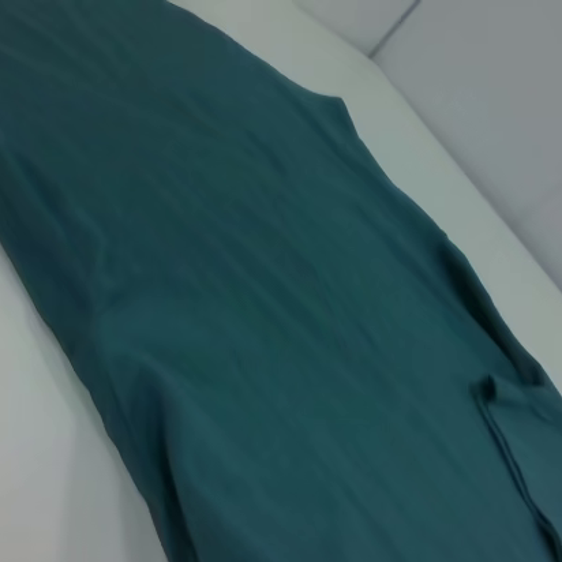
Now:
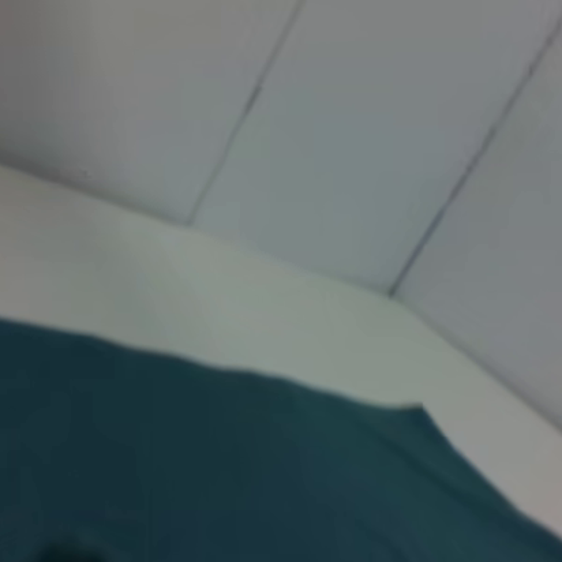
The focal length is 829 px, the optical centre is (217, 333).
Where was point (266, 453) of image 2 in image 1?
[241, 117]
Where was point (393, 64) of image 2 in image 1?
out of view
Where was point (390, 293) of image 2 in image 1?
[370, 55]
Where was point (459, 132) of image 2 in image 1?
out of view
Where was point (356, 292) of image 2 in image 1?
[338, 43]
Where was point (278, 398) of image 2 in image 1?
[257, 87]
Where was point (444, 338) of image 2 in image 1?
[409, 106]
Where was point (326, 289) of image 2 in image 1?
[311, 30]
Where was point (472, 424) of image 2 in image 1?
[418, 169]
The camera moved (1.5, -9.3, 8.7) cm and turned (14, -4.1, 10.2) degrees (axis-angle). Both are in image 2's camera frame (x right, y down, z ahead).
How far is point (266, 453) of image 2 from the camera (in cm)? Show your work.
Same point in image 1: (241, 117)
Lens distortion: small
With the camera's turn undone = (241, 117) rotated by (-14, 4.1, -10.2) degrees = (279, 317)
Shift in y = 317 − 453 = -136 px
Pixels from centre = 317 − 333 = -16 px
Depth = (focal length × move down − pixels from centre × move ahead) / shift = (829 × (-9.3) − (-16) × 8.7) / (-136) = (-7709.7 − (-139.2)) / (-136) = -7570.5 / (-136) = 55.7 cm
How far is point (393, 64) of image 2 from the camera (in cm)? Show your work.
Same point in image 1: out of view, so can't triangulate
Depth by eye ≈ 106.7 cm
